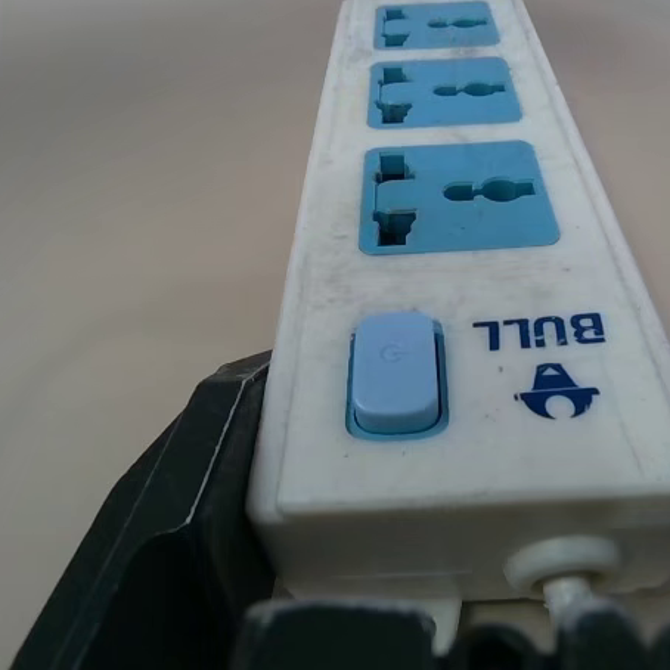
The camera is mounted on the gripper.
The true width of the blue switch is 11 millimetres.
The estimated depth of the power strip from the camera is 70 millimetres.
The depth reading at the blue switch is 71 millimetres.
